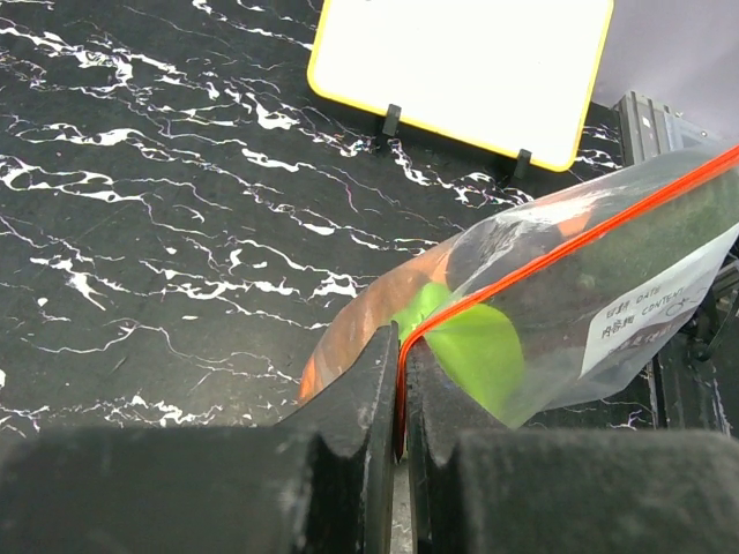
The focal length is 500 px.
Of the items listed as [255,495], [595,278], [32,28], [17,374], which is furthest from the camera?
[32,28]

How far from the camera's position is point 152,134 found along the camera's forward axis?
44.8 centimetres

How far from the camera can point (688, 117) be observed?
2.347 feet

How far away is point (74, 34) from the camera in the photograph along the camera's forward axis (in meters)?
0.480

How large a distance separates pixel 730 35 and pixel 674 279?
0.624 m

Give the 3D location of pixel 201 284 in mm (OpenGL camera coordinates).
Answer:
(-127, -6, -391)

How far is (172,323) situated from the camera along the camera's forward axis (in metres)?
0.371

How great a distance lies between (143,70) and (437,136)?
29.4 centimetres

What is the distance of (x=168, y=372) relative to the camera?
35.3cm

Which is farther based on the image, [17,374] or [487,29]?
[487,29]

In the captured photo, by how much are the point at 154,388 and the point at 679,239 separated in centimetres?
32.3

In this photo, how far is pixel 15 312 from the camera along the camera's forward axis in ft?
1.141

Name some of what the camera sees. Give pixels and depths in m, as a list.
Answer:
- zipper (609, 221): 0.173 m

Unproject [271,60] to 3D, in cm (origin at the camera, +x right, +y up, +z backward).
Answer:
(-10.1, 22.8, -53.4)

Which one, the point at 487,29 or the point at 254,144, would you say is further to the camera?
the point at 487,29

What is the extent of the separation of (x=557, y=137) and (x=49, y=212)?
1.556 ft

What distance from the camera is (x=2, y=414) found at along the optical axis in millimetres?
317

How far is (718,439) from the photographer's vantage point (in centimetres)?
3.2
